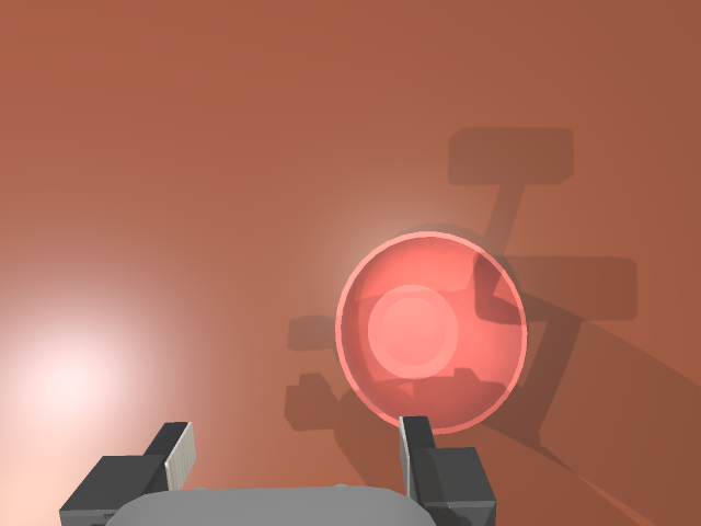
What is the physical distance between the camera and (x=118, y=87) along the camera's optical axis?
0.304 m

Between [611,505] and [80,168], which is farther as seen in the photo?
[611,505]

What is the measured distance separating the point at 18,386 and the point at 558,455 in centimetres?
32.5

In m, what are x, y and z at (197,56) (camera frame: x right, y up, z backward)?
(-0.098, 0.133, -0.316)

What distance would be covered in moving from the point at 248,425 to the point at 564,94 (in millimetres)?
318

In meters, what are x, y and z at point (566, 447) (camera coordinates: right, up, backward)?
(0.141, -0.120, -0.319)

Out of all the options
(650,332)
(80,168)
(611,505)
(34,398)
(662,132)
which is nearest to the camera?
(34,398)

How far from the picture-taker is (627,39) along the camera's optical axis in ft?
1.247

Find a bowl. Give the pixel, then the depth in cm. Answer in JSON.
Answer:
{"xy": [431, 331], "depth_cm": 31.1}

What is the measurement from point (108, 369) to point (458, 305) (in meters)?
0.211

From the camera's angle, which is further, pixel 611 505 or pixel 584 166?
pixel 584 166

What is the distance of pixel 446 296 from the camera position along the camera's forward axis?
1.032 ft

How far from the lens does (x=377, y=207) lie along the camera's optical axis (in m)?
0.322

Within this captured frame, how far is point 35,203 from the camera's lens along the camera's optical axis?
0.285 meters

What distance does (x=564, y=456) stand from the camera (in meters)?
0.318

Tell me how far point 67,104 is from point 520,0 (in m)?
0.323

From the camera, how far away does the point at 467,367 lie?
0.303 metres

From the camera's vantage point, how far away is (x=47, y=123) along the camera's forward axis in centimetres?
29.3
